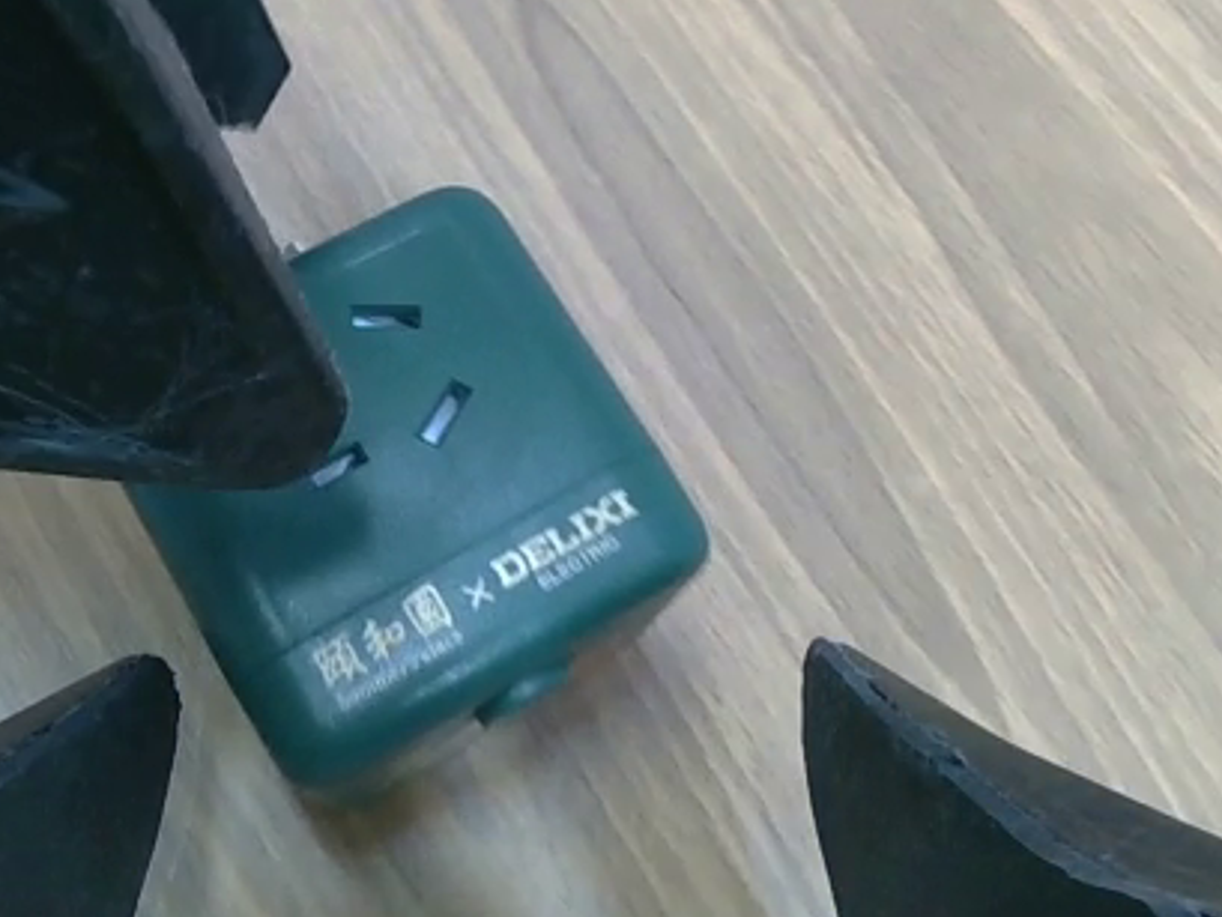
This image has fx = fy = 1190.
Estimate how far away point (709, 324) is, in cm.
20.4
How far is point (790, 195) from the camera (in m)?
0.21
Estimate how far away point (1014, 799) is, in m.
0.09
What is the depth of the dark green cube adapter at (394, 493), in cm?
13.5
